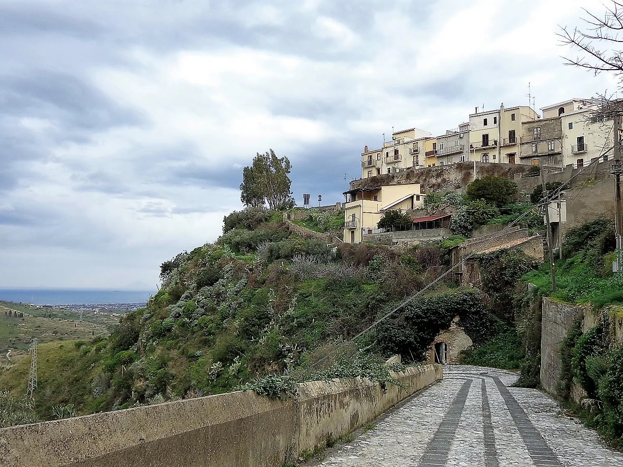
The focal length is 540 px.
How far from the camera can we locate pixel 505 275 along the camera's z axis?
31168 mm

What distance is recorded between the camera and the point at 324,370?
32.3 ft

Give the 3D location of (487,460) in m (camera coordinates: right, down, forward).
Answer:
(2.30, 2.96, 6.87)

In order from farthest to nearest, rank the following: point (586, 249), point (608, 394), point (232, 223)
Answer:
1. point (232, 223)
2. point (586, 249)
3. point (608, 394)

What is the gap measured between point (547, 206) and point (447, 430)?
48.9 ft

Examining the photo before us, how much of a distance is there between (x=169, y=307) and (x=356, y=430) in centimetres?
3718

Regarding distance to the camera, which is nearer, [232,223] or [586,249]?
[586,249]

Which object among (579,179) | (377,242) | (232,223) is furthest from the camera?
(232,223)

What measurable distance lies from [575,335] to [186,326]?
102 feet

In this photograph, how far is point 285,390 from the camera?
5.69 m

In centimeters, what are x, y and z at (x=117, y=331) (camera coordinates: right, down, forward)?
(-1651, 838, 4685)

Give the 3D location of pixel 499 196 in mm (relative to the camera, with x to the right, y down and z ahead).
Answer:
(16045, -3163, 44959)

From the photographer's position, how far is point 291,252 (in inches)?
1775

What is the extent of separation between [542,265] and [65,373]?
117ft

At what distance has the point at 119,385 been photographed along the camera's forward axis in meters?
35.2

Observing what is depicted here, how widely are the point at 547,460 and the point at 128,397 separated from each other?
101 ft

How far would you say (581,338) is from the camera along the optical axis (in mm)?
11419

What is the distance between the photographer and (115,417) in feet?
11.2

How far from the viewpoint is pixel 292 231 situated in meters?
55.5

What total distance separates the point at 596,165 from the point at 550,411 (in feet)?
82.2

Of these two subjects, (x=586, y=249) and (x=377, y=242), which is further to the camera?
(x=377, y=242)

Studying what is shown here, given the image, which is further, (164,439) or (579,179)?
(579,179)

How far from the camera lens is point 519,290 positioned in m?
29.1
